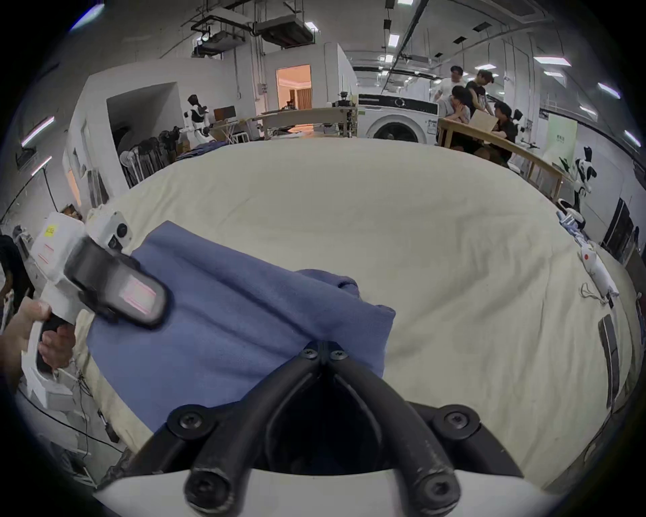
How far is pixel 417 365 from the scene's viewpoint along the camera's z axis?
4.15 inches

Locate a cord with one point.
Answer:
(586,292)

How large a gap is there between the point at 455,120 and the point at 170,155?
547.0 centimetres

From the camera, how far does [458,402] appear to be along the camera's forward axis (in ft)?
0.262

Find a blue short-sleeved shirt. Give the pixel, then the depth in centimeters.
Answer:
(227, 314), 17.1 centimeters

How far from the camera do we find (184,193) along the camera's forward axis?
0.354m

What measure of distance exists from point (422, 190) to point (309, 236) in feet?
0.758

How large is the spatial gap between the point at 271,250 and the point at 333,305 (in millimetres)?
82

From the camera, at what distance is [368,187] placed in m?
0.297

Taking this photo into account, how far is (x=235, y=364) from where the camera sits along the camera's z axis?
0.477 ft

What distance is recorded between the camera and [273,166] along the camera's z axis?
0.425m

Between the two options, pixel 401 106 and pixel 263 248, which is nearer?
pixel 263 248

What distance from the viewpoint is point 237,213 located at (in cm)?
25.2

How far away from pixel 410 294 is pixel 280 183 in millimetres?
287

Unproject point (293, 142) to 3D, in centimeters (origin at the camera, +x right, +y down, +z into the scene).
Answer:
(-13.0, -50.5, 73.0)

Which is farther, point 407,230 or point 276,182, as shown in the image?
point 276,182

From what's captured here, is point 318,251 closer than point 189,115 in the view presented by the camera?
Yes

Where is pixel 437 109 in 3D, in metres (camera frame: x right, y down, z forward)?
(0.800, -1.041, 0.906)

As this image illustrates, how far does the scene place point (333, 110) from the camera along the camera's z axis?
1.182 m
